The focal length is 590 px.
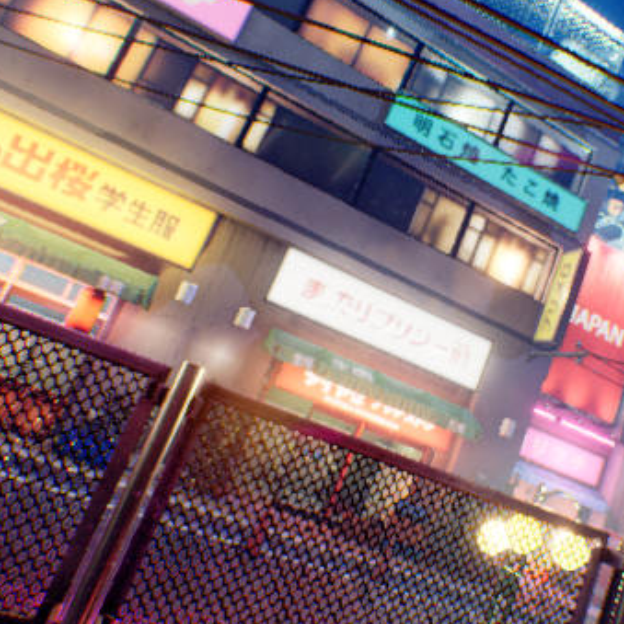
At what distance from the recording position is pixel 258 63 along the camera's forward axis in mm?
13276

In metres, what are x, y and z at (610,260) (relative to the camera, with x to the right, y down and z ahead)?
(9.05, -1.58, 16.59)

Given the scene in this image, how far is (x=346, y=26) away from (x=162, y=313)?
8.12 m

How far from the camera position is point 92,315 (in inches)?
482

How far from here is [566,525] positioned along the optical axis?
3035 millimetres

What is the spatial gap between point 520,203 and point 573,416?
23.1ft

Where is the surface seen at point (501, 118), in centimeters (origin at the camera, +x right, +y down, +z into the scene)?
(491, -499, 1457)

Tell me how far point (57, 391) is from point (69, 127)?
20.1ft

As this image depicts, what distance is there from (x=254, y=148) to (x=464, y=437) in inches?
317

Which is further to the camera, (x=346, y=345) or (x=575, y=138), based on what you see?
(x=575, y=138)

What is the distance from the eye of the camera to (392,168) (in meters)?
14.4

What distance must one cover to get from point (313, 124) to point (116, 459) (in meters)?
12.6

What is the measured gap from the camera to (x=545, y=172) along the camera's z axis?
1524 centimetres

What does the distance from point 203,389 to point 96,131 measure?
11.2m

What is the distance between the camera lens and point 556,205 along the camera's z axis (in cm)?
1445

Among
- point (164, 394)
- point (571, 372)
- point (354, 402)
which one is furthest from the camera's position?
point (571, 372)

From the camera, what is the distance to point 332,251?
13.3 meters

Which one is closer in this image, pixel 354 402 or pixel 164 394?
pixel 164 394

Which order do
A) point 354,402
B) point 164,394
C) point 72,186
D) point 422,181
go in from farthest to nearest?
point 422,181
point 354,402
point 72,186
point 164,394

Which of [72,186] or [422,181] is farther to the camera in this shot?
[422,181]

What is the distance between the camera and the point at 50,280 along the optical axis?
15424mm

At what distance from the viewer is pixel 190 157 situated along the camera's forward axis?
12867 mm

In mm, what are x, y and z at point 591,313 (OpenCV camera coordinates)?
(8317, 48, 16332)
